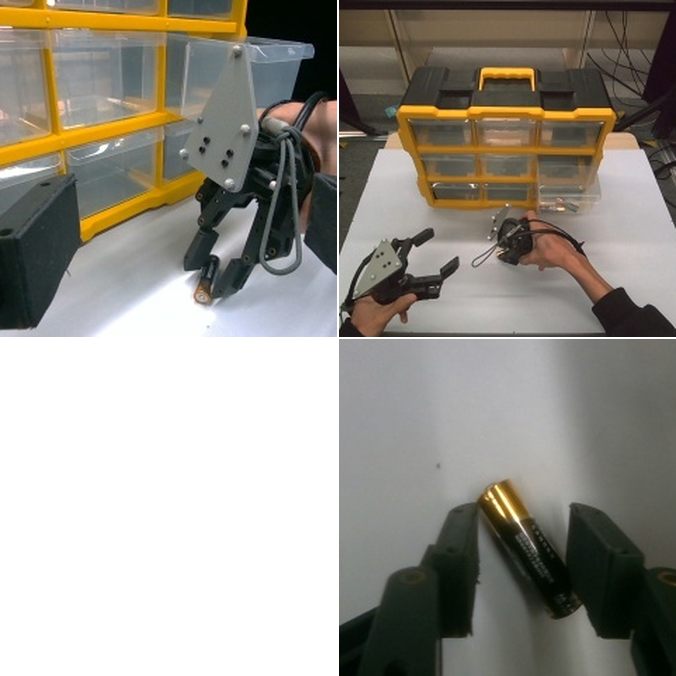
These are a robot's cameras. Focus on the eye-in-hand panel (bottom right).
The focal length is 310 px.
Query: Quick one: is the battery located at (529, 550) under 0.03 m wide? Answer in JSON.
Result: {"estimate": true}
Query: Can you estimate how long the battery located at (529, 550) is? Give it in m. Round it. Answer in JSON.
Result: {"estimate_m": 0.05}
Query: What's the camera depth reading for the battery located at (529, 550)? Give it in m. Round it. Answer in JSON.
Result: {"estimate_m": 0.10}
